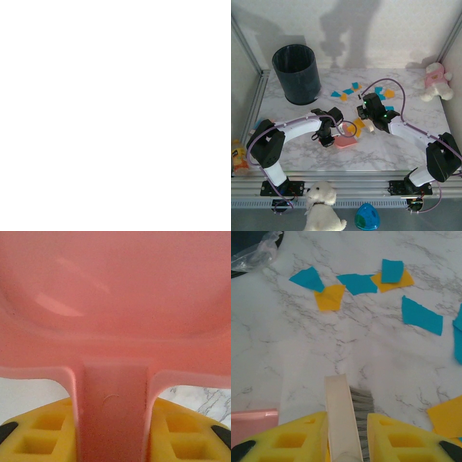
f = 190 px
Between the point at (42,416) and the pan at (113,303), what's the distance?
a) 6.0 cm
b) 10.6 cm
a
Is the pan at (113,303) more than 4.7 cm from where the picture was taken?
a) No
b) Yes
b
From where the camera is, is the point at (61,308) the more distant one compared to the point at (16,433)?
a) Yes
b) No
a
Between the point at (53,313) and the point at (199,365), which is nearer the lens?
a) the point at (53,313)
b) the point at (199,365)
b
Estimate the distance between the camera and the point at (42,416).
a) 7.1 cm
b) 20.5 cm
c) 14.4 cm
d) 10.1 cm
a
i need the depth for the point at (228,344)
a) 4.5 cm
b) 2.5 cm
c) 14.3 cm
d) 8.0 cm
d
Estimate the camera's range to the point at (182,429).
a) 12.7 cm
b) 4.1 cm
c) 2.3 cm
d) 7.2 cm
d
